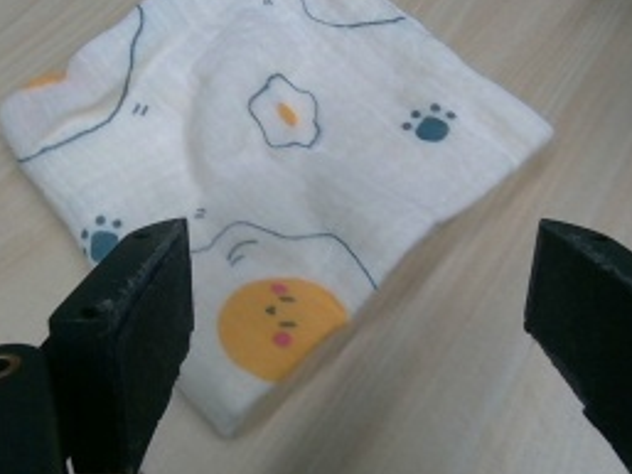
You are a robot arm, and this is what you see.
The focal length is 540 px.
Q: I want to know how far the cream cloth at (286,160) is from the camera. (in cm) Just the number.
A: 18.6
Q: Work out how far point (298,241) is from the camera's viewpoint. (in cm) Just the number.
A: 17.4
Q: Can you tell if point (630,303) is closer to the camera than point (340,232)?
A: yep
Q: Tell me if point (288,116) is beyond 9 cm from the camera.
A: yep
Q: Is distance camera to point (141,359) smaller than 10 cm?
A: yep
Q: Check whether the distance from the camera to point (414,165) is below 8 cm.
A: nope
